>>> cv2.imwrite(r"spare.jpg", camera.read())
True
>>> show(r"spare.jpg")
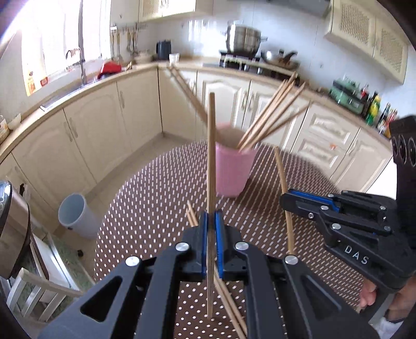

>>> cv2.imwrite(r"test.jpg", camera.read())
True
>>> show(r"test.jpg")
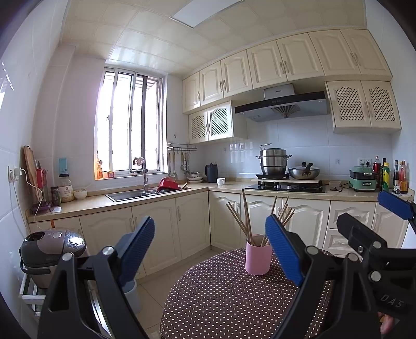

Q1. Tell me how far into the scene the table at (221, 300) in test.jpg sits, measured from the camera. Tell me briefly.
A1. Around 12.5 inches.

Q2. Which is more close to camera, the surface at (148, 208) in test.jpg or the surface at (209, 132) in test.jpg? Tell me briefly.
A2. The surface at (148, 208) in test.jpg.

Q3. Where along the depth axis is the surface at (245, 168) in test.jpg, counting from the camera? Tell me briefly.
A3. It's roughly 81.2 inches from the lens.

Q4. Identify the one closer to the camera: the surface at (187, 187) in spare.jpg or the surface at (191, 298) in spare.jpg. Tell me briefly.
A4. Pretty sure it's the surface at (191, 298) in spare.jpg.

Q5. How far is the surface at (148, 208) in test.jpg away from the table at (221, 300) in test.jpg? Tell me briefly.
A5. About 40.6 inches.

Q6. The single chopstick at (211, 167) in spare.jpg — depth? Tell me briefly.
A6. Somewhere near 5.6 inches.

